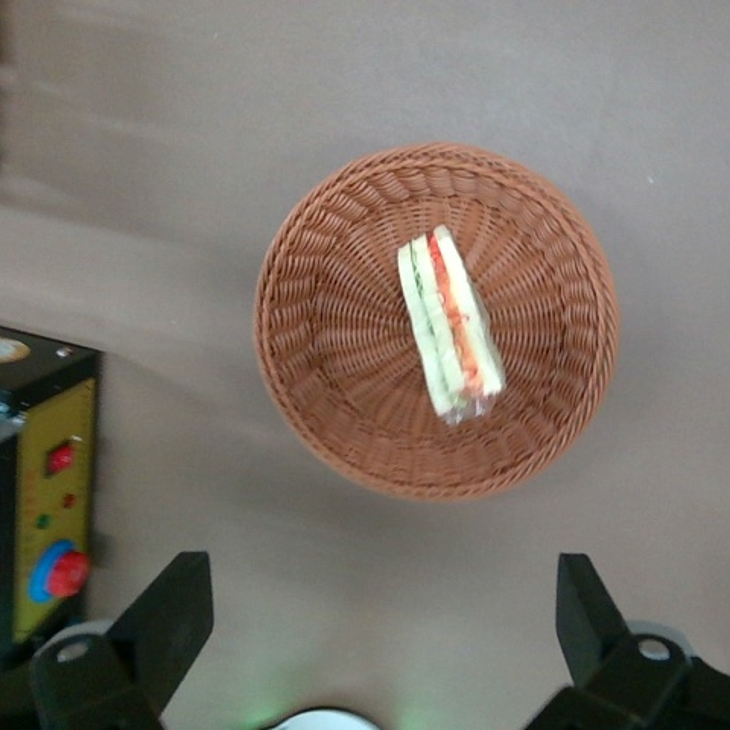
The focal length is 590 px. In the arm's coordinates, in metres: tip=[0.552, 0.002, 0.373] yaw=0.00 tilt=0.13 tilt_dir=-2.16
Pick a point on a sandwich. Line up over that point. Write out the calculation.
Sandwich: at (446, 323)
Going straight down, the gripper lands at: (441, 342)
Offset right in the image ≈ 0.002 m
Offset up in the image ≈ 0.012 m
Image right, in the arm's axes = (cos(yaw), sin(yaw)) = (cos(0.00), sin(0.00)) = (1.000, 0.000)
Image up, in the arm's axes = (-sin(yaw), cos(yaw)) = (0.000, 1.000)
Move = offset right × image right + offset up × image up = 0.002 × (1.000, 0.000) + 0.012 × (0.000, 1.000) = (0.002, 0.012) m
Goal = tip + move = (0.552, 0.002) + (0.002, 0.012) = (0.554, 0.014) m
Distance to move = √(0.002² + 0.012²) = 0.012 m
Already lined up (within 0.02 m)? 0.012 < 0.02, so yes
